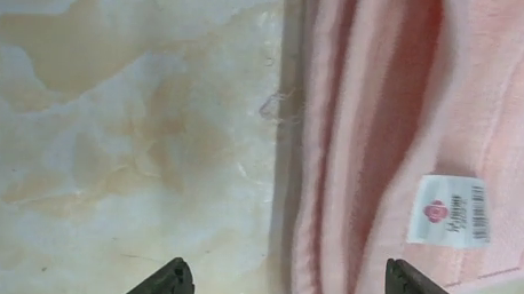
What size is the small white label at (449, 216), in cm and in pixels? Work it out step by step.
Real size ≈ 2.9 cm
Edge pixels: (448, 245), (451, 176)
Apparent size = sqrt((451 - 448)^2 + (245 - 176)^2) = 69 px
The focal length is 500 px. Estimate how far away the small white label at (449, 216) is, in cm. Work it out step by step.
Depth = focal length * real size / apparent size = 500 * 2.9 / 69 = 21.0 cm
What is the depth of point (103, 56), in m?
0.161
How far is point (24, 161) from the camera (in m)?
0.165
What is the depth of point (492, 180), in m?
0.232
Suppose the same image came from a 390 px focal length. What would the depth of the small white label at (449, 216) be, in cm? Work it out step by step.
Depth = focal length * real size / apparent size = 390 * 2.9 / 69 = 16.4 cm
